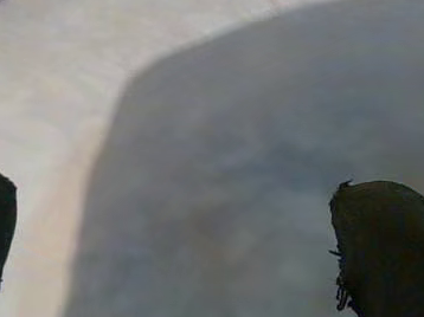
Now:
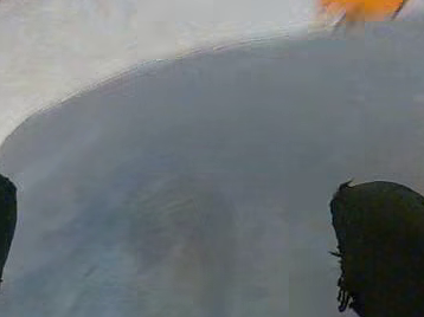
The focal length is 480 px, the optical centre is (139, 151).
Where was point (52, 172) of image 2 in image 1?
[235, 112]
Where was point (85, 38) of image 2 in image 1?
out of view
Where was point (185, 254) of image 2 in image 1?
hidden
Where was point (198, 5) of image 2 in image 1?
out of view
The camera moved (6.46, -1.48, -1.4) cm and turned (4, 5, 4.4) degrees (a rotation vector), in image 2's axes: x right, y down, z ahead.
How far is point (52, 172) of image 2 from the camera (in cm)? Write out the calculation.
Same point in image 1: (235, 112)
Lens distortion: small
With the camera's turn undone = (235, 112) rotated by (-4, -5, -4.4) degrees = (190, 140)
Parallax in x = 190 − 52 = 138 px
Pixels from centre = 190 − 139 = 51 px
Depth = (focal length × move right − pixels from centre × move ahead) / parallax = (480 × 6.46 − 51 × (-1.4)) / 138 = (3100.8 − (-71.4)) / 138 = 3172.2 / 138 = 23.0 cm
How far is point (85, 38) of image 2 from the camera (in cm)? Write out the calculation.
Same point in image 1: out of view, so can't triangulate
Depth by eye ≈ 76.2 cm
